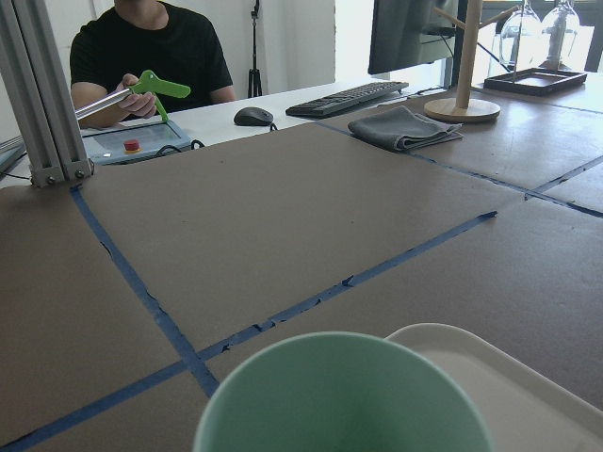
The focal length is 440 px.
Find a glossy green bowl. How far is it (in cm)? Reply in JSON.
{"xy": [380, 405], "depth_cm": 17.8}
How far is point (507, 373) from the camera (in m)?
0.254
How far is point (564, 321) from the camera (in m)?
0.296
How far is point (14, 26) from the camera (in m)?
0.453
